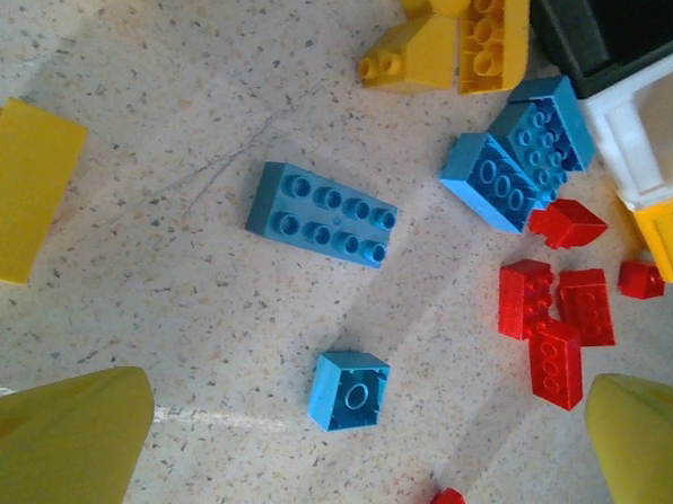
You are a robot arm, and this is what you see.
Assuming they are the same real size, which would fill more of this camera's frame, the yellow lego seen at [41, 143] or the larger blue brick seen at [302, 210]? the yellow lego
If the photo is flipped horizontally, on which side of the yellow lego seen at [41, 143] would the larger blue brick seen at [302, 210] appear: right or left? left
Suppose the yellow lego seen at [41, 143] stays put and the small blue brick seen at [350, 380] is blown away from it. Would the small blue brick seen at [350, 380] drift to the right in the photo? yes
